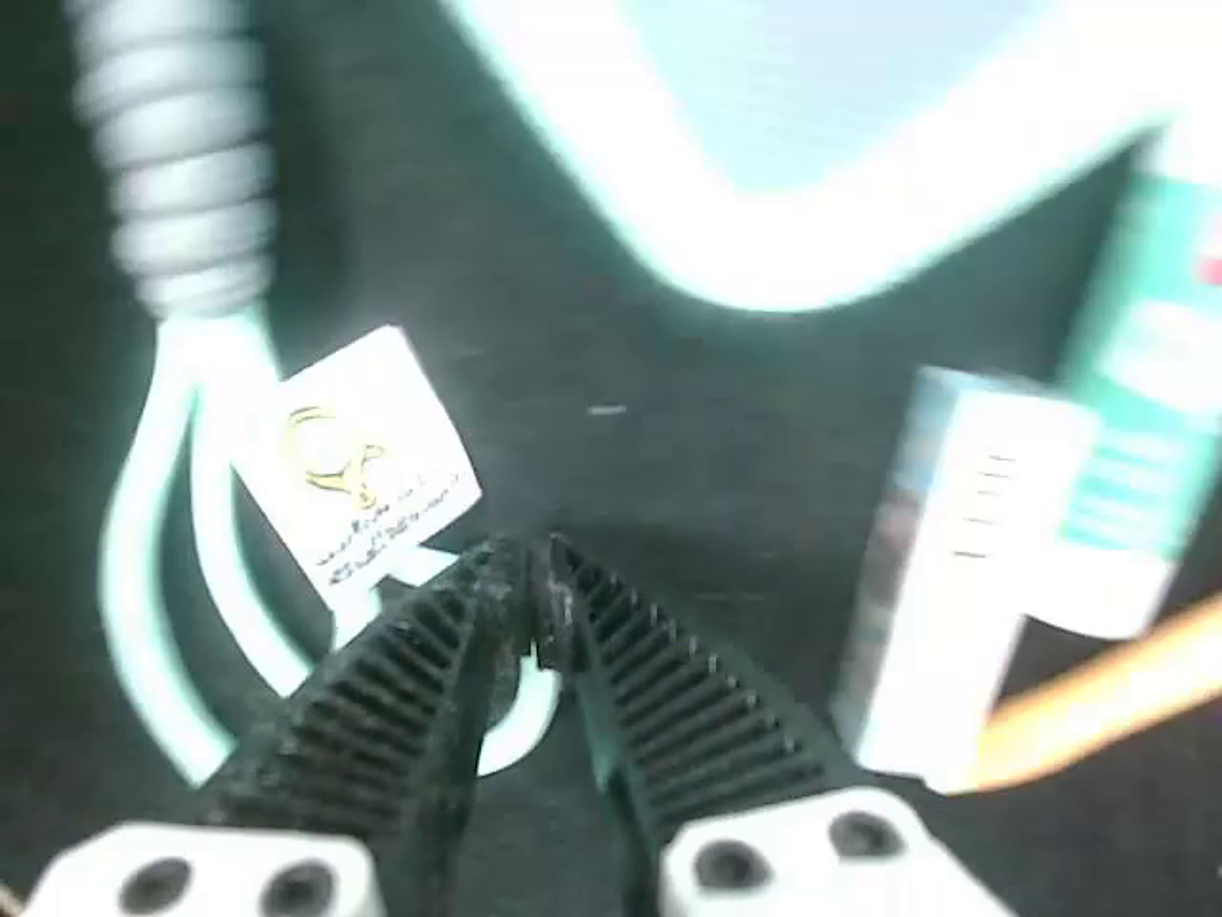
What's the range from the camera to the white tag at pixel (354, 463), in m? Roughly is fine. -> 0.13 m
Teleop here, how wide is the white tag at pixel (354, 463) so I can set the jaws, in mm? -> 31 mm
